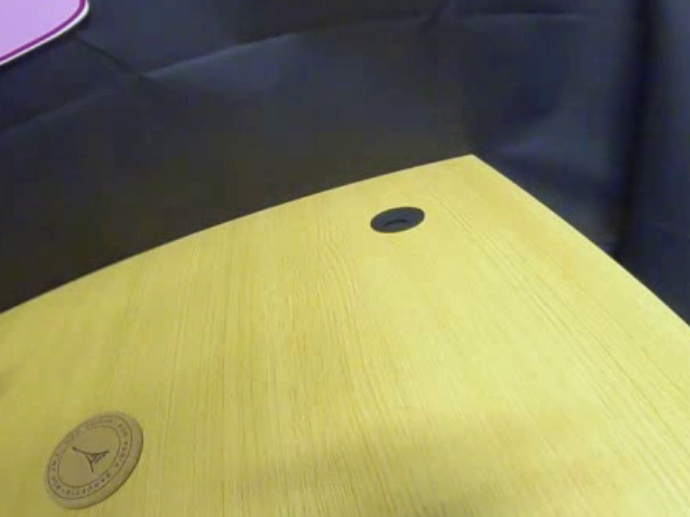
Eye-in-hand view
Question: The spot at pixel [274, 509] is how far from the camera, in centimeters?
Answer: Maybe 22.8 cm.

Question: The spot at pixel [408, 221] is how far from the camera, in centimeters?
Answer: Maybe 48.4 cm.

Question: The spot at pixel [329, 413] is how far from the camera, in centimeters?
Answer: Maybe 28.4 cm.

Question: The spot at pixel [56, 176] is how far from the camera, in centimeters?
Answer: Maybe 49.7 cm.

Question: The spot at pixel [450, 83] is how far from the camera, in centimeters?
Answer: Maybe 53.6 cm.

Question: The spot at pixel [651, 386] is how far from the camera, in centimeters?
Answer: Maybe 23.4 cm.

